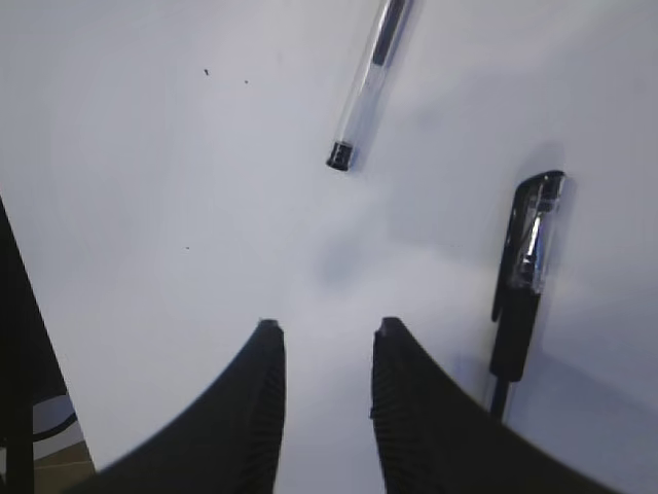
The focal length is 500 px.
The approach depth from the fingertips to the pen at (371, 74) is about 0.08 meters.
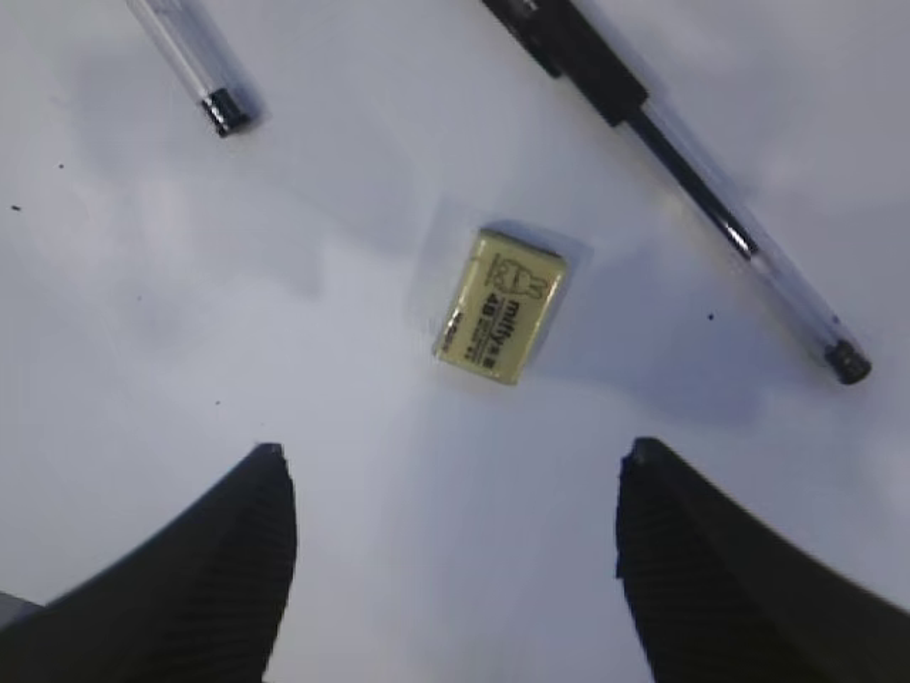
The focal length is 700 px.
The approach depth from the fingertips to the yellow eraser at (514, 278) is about 0.05 meters.
